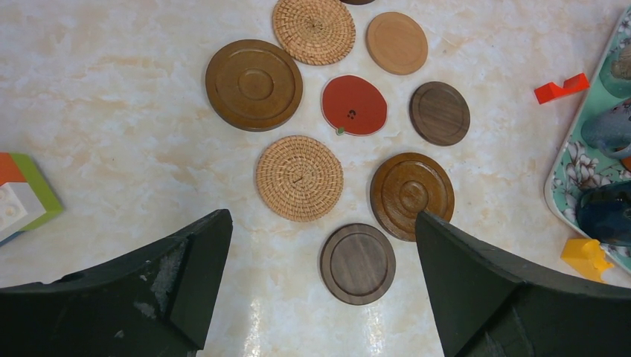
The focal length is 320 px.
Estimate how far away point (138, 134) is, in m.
0.335
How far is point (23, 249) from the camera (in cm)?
29.3
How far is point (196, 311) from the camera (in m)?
0.110
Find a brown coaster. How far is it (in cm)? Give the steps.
Pixel: (253, 74)
Endpoints: (206, 85), (302, 85)
Apparent size = 302 - 206 = 96 px
Real size ≈ 10.8 cm
Depth = focal length · real size / apparent size = 320 · 10.8 / 96 = 36.0 cm
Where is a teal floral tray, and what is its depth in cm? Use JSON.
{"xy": [583, 170], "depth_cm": 47.2}
